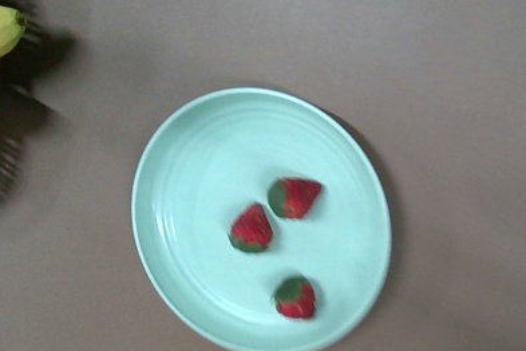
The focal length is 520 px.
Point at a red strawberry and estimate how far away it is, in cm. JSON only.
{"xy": [293, 197], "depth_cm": 35.4}
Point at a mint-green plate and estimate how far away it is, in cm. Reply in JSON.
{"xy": [210, 164], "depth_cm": 39.1}
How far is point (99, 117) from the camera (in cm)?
40.9
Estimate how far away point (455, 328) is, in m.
0.383
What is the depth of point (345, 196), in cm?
37.2
